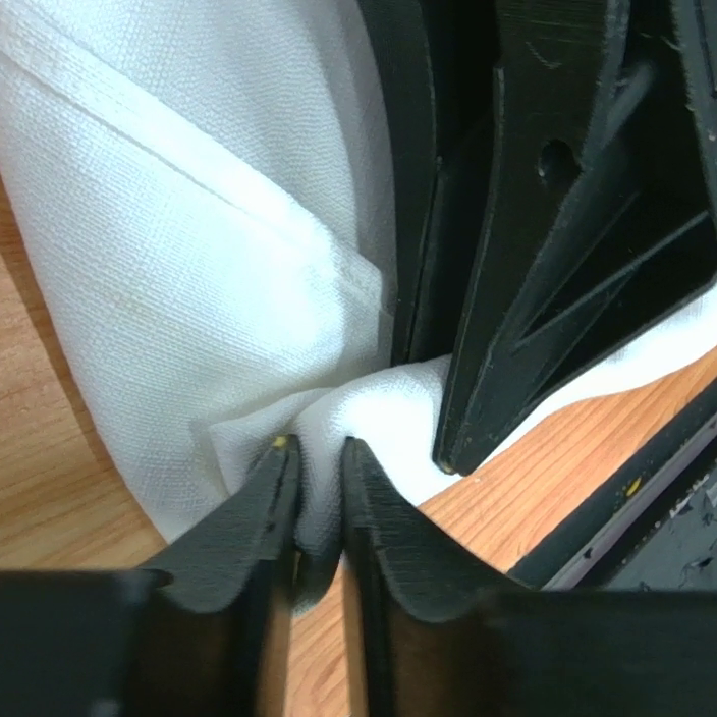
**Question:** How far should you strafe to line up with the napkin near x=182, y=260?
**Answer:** Left: 1.1 inches

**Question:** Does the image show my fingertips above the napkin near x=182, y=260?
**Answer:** No

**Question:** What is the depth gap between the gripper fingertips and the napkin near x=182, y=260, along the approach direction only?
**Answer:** About 0.8 inches

